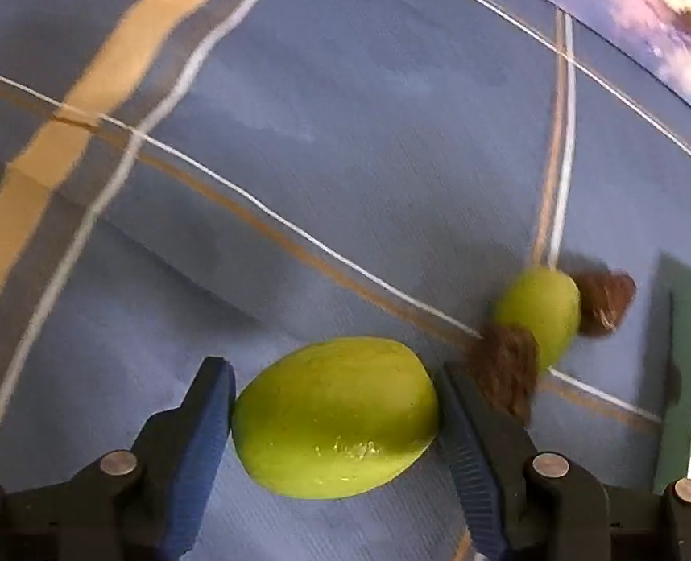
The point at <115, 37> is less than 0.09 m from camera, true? no
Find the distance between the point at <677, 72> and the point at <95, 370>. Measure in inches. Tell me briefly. A string stretched from the point at <677, 72> to the point at <95, 370> would measure 18.7 in.
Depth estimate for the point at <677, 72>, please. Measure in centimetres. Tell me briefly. In camera coordinates, the point at <677, 72> has a depth of 33.6 cm.
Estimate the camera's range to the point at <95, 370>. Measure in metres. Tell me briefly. In this image, the depth of the point at <95, 370> is roughly 0.162 m.
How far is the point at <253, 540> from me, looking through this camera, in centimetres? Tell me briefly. The z-distance from the camera to the point at <253, 540> is 16.1 cm.
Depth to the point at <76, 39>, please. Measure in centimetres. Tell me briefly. The point at <76, 39> has a depth from the camera of 19.7 cm.
